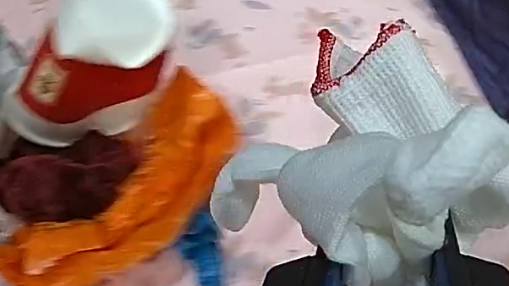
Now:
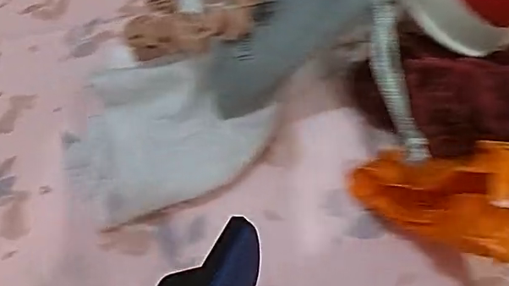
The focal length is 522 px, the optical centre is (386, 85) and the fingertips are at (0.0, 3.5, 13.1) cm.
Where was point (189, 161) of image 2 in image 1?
out of view
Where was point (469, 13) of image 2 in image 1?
[39, 118]
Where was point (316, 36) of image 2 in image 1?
out of view
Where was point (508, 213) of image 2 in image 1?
[50, 277]
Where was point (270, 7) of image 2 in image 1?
out of view
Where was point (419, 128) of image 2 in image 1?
[16, 214]
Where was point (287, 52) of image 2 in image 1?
out of view
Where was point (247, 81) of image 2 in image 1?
out of view
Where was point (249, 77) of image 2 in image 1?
out of view
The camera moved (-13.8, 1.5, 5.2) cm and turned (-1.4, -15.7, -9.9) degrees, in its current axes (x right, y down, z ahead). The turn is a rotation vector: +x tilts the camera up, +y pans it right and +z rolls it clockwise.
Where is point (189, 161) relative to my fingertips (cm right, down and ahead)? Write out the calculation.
In image 1: out of view, so can't triangulate
Depth by eye ≈ 18.9 cm
Right of the camera ≈ -7.6 cm
Down from the camera ≈ 2.9 cm
From the fingertips = (right, down, depth) − fingertips = (-7.6, 2.9, 18.9) − (0.0, 3.5, 13.1) = (-7.6, -0.6, 5.8) cm
If I closed now, would that point be between the fingertips? no
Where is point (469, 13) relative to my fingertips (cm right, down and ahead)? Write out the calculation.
In image 1: (39, 118)
Lens distortion: too large to triangulate
Depth by eye ≈ 20.0 cm
Right of the camera = (x − centre x) × depth / focal length = (469 − 386) × 20.0 / 522 = 3.2 cm
Down from the camera = (y − centre y) × depth / focal length = (13 − 85) × 20.0 / 522 = -2.8 cm
From the fingertips = (right, down, depth) − fingertips = (3.2, -2.8, 20.0) − (0.0, 3.5, 13.1) = (3.2, -6.3, 6.9) cm
If I closed now, would that point be between the fingertips? no
